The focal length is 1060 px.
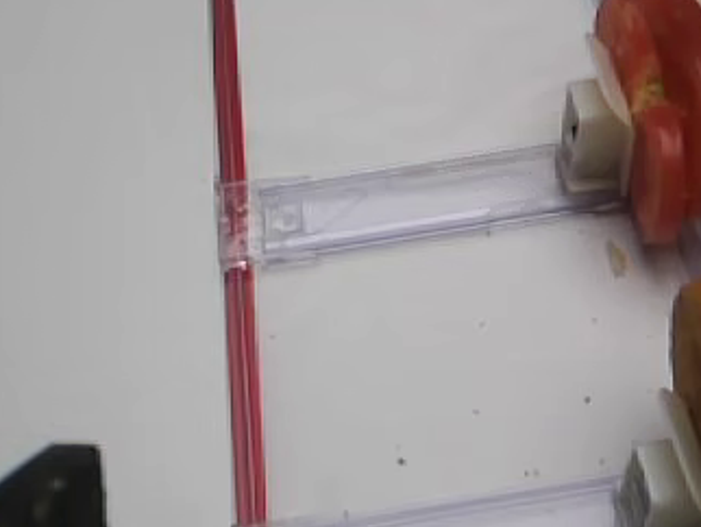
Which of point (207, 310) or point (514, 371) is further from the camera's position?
point (207, 310)

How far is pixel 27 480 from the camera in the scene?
0.107 meters

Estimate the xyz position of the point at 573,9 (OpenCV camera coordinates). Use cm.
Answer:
(9.6, -10.9, 45.5)

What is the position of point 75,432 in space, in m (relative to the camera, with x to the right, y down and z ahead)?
(-0.094, 0.058, 0.371)

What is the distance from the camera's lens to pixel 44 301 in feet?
1.321

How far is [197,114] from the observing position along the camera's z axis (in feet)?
1.463

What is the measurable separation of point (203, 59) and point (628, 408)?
9.24 inches

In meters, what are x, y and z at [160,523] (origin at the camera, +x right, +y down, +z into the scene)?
(-0.061, 0.084, 0.349)

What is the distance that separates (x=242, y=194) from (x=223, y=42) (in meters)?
0.085

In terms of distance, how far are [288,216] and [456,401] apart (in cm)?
10.2

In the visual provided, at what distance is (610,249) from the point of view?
38.7 centimetres

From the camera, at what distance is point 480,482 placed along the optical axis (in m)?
0.343

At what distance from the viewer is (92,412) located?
374mm

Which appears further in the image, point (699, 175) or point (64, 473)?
point (699, 175)

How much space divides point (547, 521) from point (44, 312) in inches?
7.75

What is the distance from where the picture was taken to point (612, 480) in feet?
1.109

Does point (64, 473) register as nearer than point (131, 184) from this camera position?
Yes

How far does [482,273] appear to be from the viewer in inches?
15.25

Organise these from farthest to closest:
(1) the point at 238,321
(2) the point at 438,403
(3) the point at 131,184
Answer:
(3) the point at 131,184 → (1) the point at 238,321 → (2) the point at 438,403

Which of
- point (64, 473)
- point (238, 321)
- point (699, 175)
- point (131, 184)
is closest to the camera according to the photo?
point (64, 473)

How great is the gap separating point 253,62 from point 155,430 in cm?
17.1

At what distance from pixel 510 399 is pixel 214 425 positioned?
3.98 inches

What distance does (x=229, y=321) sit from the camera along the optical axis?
0.389 meters
